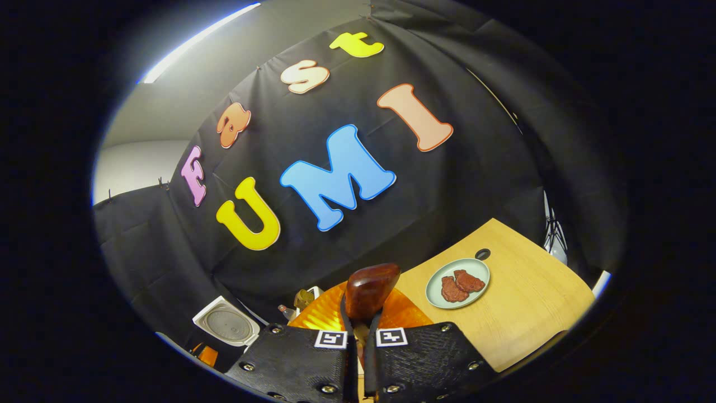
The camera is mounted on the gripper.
Now find how far the spot at column 314, row 146 is from the spot at column 471, row 294. [centimeters] 74.1 cm
I'm trying to figure out how much farther back the spot at column 314, row 146 is than the spot at column 471, row 294. Any idea, in centimeters? 25.4 cm
How far from the camera would you say the spot at column 456, row 212 is, in centimeters? 60.8 cm
Would you say the spot at column 335, row 262 or the spot at column 419, row 275 is farther from the camera? the spot at column 335, row 262
Determine whether the spot at column 489, row 215 is located at a distance greater than 30 cm from the camera. Answer yes or no. yes
How far is the spot at column 417, row 262 from where the picture was taken, in centimeters? 66.6 cm
How far is the spot at column 489, row 215 located from the spot at column 419, row 275, in centimeters? 39.0 cm
